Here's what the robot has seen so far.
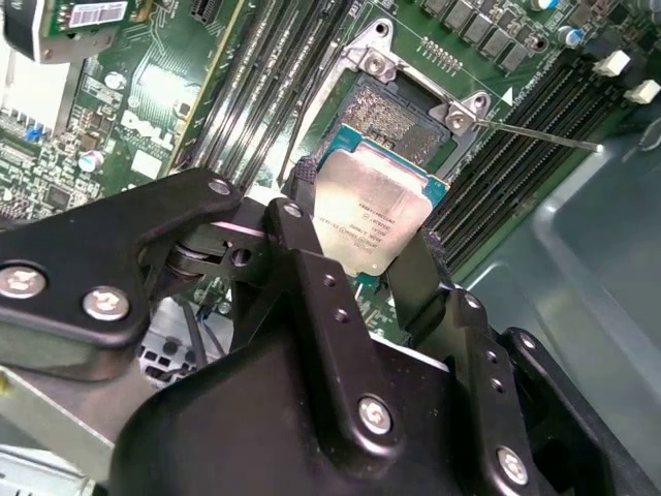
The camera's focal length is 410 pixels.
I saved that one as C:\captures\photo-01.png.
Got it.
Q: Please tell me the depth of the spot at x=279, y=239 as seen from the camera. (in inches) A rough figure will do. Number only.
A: 4
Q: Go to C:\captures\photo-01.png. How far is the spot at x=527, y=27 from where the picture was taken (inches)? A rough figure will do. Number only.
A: 7
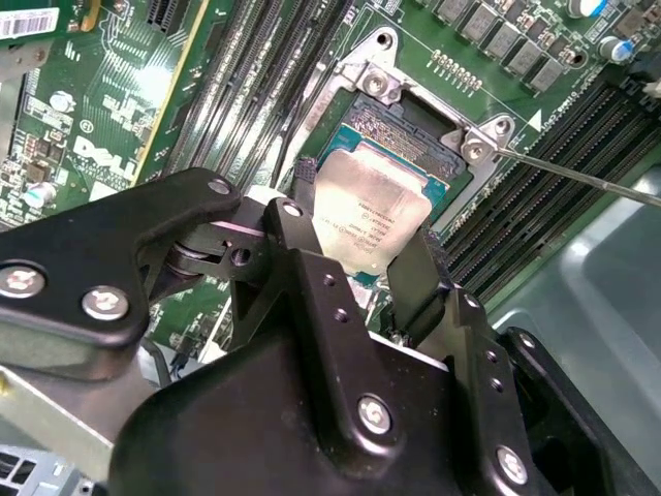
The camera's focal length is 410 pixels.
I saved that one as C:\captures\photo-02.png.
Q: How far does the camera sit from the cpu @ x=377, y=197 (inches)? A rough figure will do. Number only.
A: 6
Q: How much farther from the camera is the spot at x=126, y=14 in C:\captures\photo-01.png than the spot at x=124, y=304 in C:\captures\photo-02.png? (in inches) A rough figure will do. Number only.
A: 3
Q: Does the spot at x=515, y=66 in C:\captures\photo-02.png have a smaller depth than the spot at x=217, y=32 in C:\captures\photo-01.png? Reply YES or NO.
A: YES.
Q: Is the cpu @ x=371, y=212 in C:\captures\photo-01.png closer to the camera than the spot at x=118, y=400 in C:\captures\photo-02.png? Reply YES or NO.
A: NO.
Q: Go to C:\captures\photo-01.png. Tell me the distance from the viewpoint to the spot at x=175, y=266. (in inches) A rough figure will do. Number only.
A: 4
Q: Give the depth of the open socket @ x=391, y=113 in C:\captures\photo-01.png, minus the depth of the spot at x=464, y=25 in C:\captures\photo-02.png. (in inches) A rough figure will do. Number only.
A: 2
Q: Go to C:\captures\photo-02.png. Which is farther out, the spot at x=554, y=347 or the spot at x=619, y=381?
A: spot at x=554, y=347
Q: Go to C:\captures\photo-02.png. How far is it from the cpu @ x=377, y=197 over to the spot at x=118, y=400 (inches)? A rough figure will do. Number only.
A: 4
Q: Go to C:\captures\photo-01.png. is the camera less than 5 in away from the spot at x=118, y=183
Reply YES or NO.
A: NO.
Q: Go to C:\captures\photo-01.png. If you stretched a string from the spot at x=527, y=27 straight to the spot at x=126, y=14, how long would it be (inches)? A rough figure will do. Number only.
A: 6
